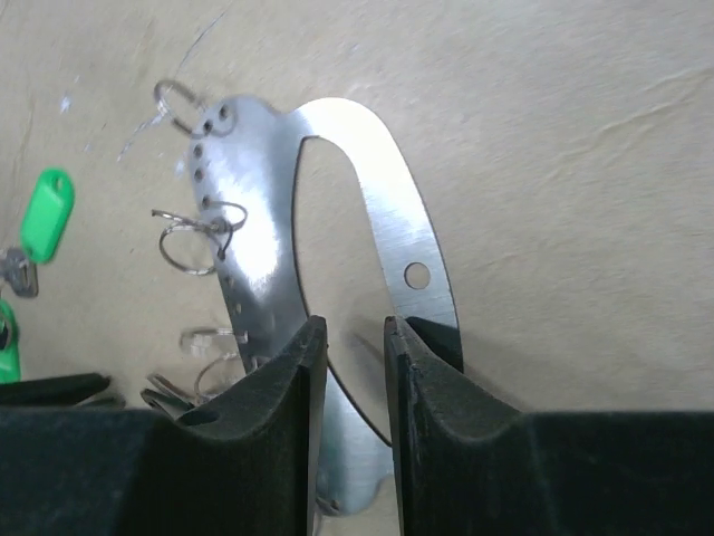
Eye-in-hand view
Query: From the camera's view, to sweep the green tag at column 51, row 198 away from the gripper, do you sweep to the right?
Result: no
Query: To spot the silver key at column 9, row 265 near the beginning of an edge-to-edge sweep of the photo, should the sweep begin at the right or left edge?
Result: left
